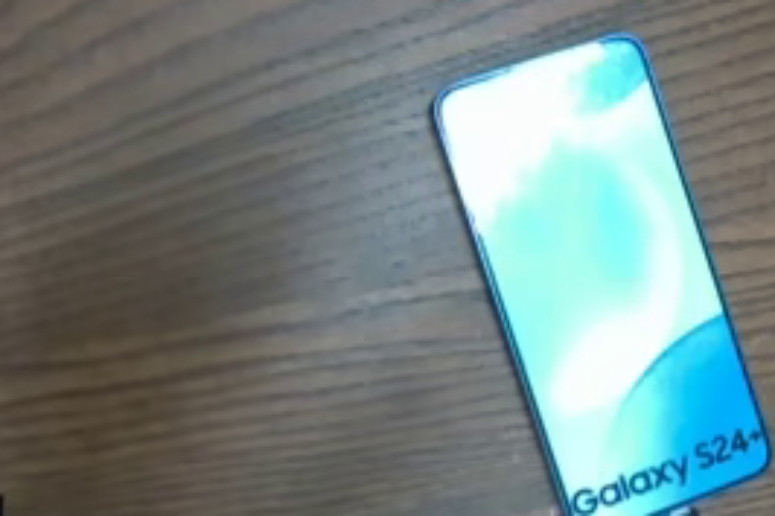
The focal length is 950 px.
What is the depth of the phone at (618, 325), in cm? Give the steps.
True span ≈ 15.7 cm
Edges: (531, 58), (676, 504)
Span in the image = √((676 - 531)² + (504 - 58)²) = 469 px
Distance = focal length · true span / span in the image = 950 · 15.7 / 469 = 31.8 cm
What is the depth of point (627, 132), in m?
0.319
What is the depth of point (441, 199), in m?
0.317
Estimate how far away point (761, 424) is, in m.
0.324
